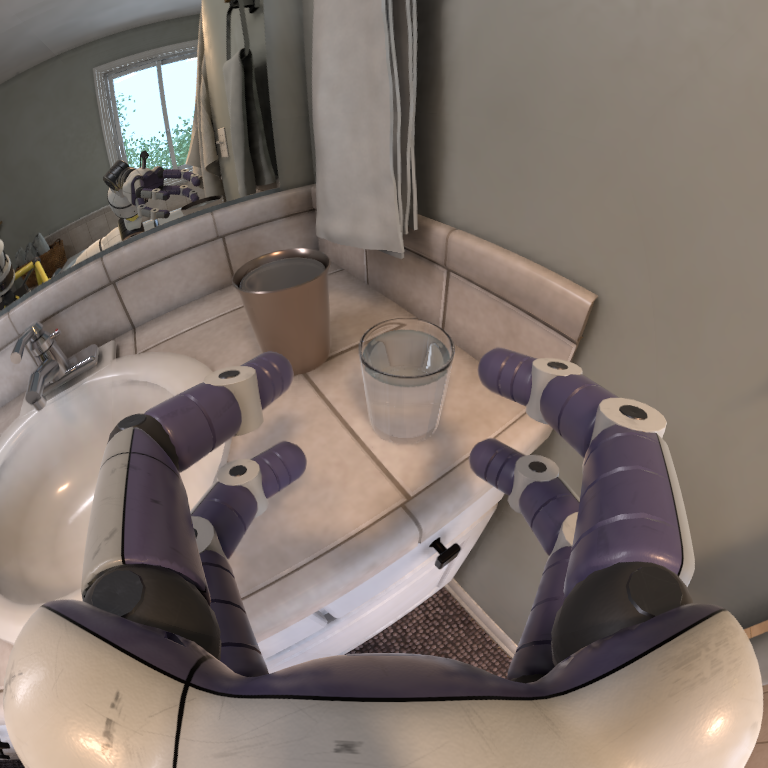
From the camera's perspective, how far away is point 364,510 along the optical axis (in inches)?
10.86

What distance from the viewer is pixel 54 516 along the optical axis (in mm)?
341

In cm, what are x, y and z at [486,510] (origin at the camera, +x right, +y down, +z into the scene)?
(14.4, 17.8, 45.1)

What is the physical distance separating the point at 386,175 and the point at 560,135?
0.17 m

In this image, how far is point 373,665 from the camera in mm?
36

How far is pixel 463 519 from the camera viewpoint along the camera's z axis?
0.39 metres

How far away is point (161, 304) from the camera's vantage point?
50.7 centimetres

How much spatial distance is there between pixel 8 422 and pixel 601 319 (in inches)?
32.91

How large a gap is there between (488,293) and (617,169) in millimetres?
188

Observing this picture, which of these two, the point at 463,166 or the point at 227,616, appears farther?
the point at 463,166

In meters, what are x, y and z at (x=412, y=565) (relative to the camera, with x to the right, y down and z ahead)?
(0.035, 0.222, 0.384)

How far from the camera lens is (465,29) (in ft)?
0.65

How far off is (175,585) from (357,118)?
0.39 meters

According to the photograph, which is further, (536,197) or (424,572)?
(424,572)

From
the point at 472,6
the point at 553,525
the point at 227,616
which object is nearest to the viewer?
the point at 227,616

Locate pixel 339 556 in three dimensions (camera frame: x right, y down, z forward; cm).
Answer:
(-3.5, 13.4, 24.6)

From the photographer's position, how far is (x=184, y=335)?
1.533 ft

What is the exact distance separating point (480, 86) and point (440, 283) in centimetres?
23.3

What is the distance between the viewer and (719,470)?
7.62 inches

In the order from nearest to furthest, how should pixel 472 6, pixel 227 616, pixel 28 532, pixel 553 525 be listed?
pixel 227 616 < pixel 553 525 < pixel 472 6 < pixel 28 532

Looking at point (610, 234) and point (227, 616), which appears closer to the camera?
point (227, 616)

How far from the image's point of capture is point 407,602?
0.62 m

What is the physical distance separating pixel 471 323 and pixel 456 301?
32mm
